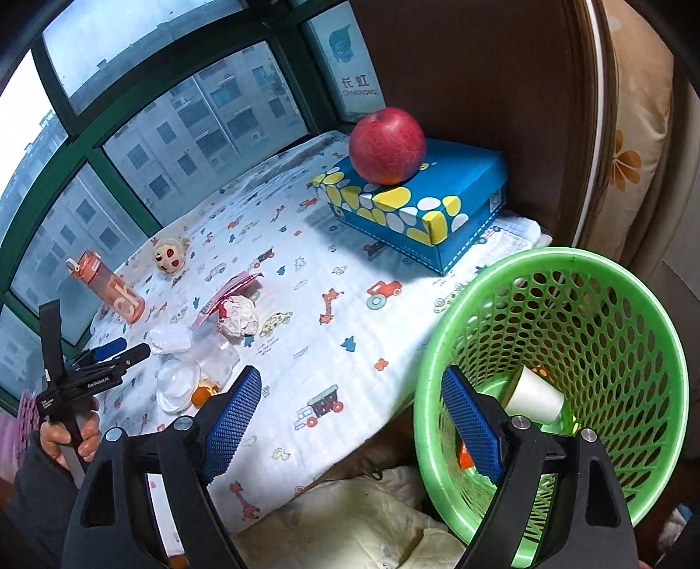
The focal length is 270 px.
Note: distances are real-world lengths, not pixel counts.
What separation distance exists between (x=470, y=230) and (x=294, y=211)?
340mm

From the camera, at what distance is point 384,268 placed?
326 millimetres

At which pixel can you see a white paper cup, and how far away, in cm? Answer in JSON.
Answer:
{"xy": [534, 392], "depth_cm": 28.3}

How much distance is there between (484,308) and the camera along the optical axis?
0.222m

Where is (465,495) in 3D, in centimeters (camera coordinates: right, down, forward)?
(8.3, 14.1, 14.2)

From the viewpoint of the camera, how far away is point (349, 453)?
8.29 inches

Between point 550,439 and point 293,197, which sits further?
point 293,197

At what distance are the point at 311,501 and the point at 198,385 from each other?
21.8cm

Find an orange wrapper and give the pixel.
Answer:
(465, 458)

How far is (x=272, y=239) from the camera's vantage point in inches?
18.21

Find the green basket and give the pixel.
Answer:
[613,307]

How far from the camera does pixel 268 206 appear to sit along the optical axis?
0.553m

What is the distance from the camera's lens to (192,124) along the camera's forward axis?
1.774 feet

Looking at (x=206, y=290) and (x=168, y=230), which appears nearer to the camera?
(x=206, y=290)

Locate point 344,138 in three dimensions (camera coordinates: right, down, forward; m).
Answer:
(-0.015, -0.454, 0.668)

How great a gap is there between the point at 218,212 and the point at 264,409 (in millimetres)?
588

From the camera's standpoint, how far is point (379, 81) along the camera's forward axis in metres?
0.319

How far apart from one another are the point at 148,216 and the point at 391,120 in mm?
729

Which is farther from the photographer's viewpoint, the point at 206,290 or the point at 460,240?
the point at 206,290

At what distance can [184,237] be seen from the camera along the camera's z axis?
63.8 cm
